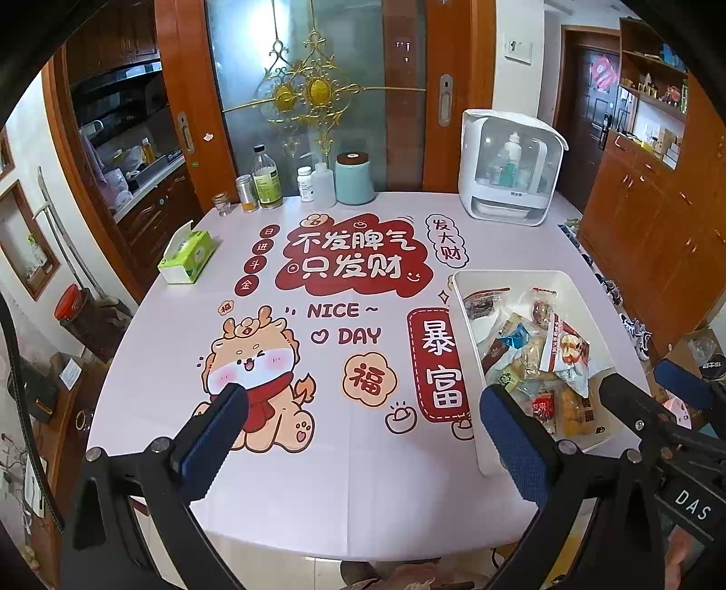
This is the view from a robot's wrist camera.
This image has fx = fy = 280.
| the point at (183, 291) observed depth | 0.553 m |
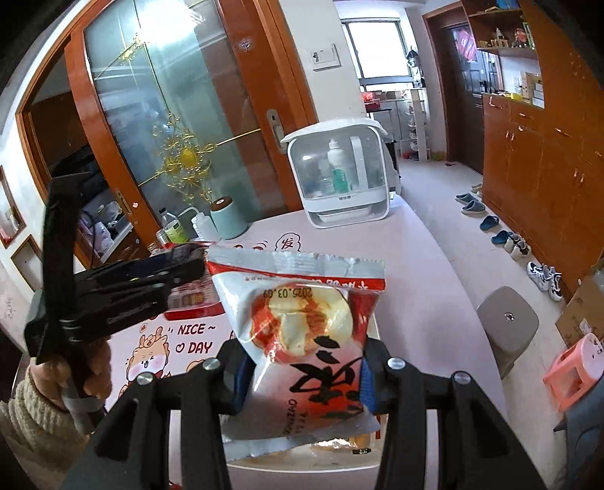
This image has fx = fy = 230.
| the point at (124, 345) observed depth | 0.535 m |
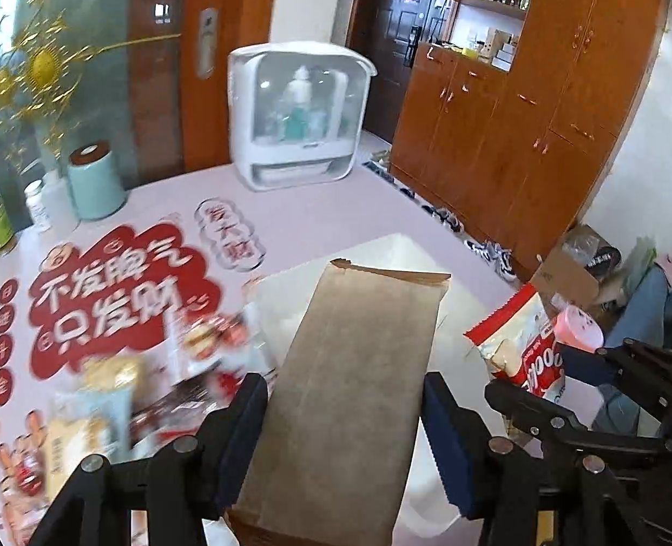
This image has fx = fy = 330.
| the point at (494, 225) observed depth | 1.822 m |
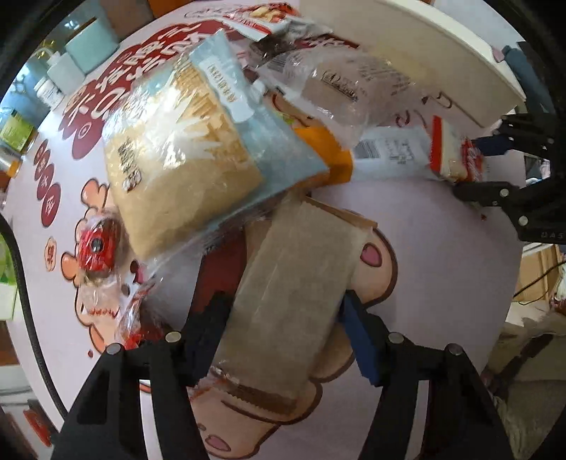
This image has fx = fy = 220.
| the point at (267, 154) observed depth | 0.106 m |
